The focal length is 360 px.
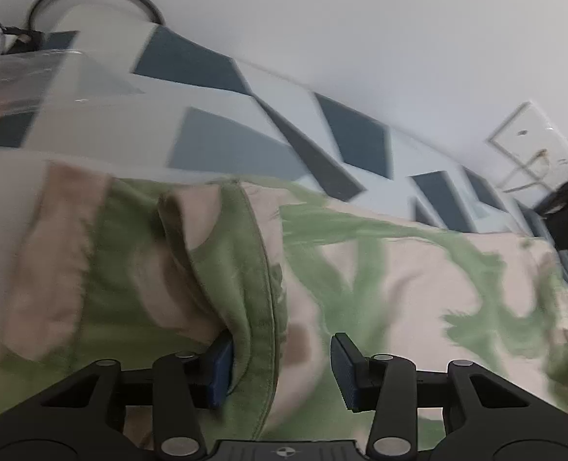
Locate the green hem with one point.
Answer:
(257, 317)

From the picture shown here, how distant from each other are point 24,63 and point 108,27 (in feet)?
0.29

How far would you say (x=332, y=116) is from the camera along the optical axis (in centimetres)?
36.1

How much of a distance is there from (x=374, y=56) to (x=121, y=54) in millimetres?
265

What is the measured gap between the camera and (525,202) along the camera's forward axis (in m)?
0.62

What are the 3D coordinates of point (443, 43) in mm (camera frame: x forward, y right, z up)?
(355, 184, 223)

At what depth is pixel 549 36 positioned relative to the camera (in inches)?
13.17

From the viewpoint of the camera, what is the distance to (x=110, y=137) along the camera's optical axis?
8.13 inches

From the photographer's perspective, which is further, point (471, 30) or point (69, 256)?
point (471, 30)

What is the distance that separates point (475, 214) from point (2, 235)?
1.553 feet

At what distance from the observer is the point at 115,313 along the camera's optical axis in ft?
0.44

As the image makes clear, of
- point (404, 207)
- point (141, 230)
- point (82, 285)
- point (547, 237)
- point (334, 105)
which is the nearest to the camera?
point (82, 285)

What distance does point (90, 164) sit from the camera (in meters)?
0.19

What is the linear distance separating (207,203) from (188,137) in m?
0.09

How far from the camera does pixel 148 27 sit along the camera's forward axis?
284 mm

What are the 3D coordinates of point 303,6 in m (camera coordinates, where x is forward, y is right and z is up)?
(0.321, 0.020, 0.231)

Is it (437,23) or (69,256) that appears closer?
(69,256)

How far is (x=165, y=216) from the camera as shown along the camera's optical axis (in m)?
0.16
